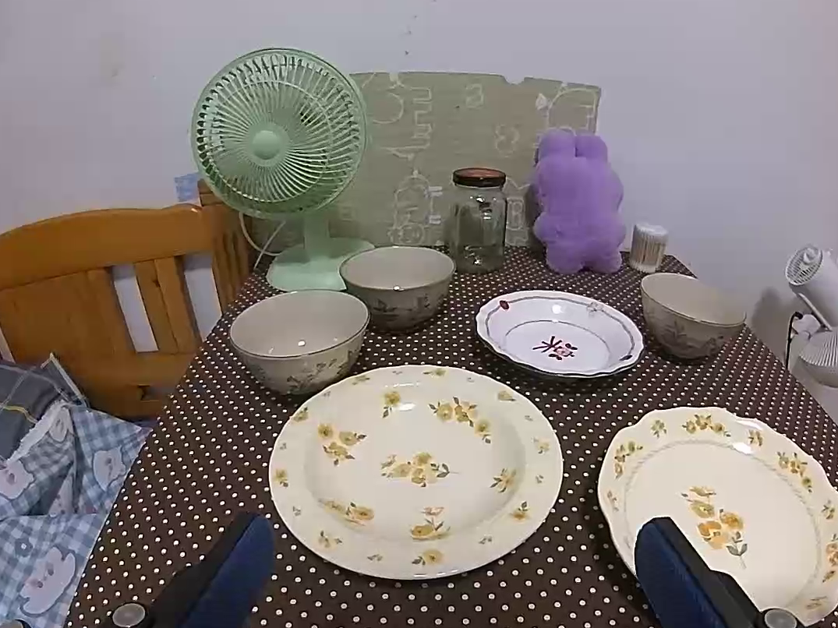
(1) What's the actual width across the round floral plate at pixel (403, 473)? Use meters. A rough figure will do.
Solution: 0.20 m
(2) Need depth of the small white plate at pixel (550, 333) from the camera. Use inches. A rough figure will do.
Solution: 21 in
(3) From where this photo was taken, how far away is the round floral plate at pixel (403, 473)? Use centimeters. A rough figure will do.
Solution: 35 cm
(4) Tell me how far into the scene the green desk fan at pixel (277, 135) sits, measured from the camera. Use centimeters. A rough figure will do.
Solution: 45 cm
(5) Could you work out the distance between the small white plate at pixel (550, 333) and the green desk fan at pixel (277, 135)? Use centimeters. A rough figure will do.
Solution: 37 cm
